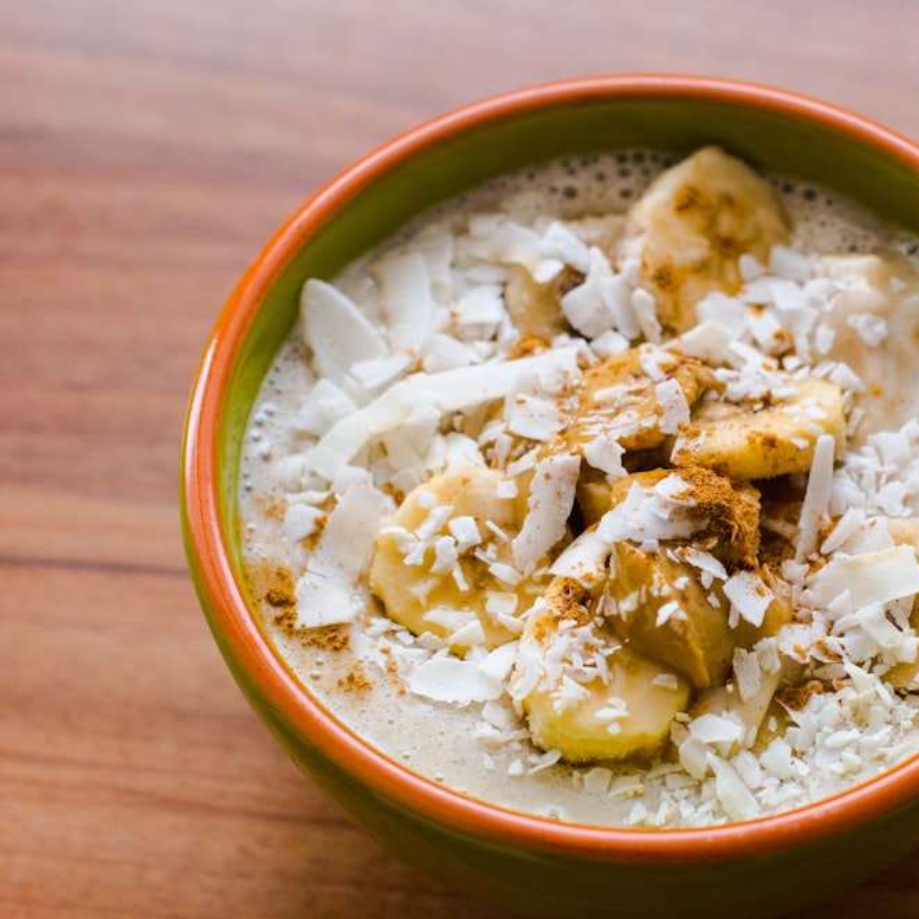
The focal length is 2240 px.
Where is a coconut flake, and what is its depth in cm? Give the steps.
Location: (429, 394)
Opposite edges: (304, 456), (576, 347)
Size in the image = sqrt((576 - 304)^2 + (456 - 347)^2) = 293 px
Real size: about 4.4 cm
Distance = focal length * real size / size in the image = 2240 * 4.4 / 293 = 33.6 cm
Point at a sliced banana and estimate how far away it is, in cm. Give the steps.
Location: (700, 232)
Opposite edges: (655, 313), (747, 167)
Size in the image = sqrt((747 - 655)^2 + (313 - 167)^2) = 173 px
Real size: about 2.7 cm
Distance = focal length * real size / size in the image = 2240 * 2.7 / 173 = 35.0 cm
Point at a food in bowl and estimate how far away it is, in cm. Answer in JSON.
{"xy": [651, 490], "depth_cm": 31.2}
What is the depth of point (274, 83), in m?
0.425
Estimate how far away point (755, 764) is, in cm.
30.7
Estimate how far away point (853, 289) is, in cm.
34.6
